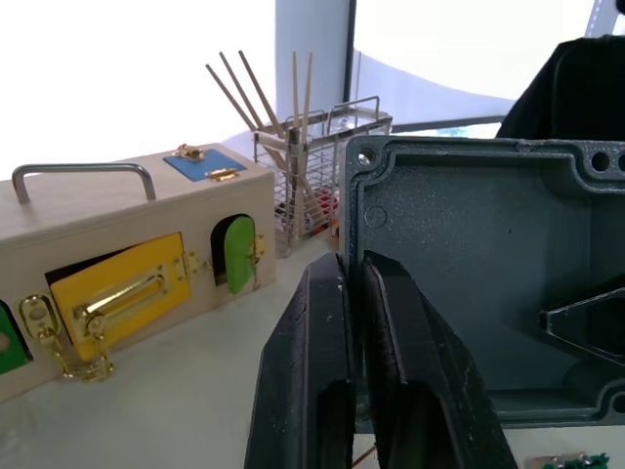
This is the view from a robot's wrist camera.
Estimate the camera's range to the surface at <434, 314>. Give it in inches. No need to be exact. Approx. 3 in
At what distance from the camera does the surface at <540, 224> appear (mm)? Approx. 118 mm
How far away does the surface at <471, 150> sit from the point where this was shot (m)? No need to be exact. Approx. 0.10 m
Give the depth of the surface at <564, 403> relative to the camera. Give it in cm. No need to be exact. Approx. 11 cm
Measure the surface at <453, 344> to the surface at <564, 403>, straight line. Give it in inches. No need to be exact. Approx. 3 in
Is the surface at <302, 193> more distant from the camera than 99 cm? No
